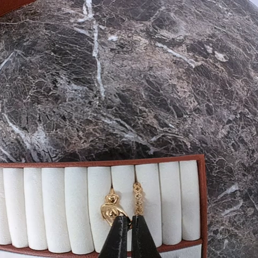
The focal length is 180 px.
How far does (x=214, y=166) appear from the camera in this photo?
0.448 ft

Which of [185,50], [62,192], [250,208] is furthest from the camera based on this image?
[185,50]

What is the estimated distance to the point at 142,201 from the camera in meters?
0.106

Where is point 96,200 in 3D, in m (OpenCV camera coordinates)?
(-0.020, 0.043, 0.104)

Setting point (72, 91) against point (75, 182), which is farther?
point (72, 91)

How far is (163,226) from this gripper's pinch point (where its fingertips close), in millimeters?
26

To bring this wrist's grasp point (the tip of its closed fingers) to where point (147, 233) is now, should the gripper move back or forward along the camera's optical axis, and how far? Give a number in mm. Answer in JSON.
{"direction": "back", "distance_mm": 20}

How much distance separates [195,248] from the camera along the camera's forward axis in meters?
0.100

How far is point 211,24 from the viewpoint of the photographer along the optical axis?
17.3 cm

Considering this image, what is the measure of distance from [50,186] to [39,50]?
124mm

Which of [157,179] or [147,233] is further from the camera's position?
[157,179]

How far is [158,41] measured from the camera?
0.524 feet

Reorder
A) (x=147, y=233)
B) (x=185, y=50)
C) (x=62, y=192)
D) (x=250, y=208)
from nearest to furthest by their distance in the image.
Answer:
(x=147, y=233) < (x=62, y=192) < (x=250, y=208) < (x=185, y=50)

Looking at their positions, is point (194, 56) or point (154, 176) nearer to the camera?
point (154, 176)

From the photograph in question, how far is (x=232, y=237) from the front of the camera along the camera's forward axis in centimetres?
12.4

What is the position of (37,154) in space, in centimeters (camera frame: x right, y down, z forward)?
(-7.0, 2.0, 12.8)

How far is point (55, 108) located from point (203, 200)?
0.418ft

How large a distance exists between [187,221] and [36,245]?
10.0cm

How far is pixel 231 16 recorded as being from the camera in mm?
183

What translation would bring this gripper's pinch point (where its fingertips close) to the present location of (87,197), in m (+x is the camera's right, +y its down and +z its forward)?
(-0.025, -0.011, 0.011)

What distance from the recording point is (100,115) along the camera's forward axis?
13.9 cm

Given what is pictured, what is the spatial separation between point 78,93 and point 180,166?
0.095m

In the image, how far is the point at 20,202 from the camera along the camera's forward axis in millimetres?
100

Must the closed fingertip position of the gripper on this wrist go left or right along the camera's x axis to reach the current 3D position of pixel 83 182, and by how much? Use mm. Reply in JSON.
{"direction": "left", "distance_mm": 28}

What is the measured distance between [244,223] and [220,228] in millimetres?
26

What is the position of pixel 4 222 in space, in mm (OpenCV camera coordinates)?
(-85, 64, 95)

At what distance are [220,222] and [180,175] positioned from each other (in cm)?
6.5
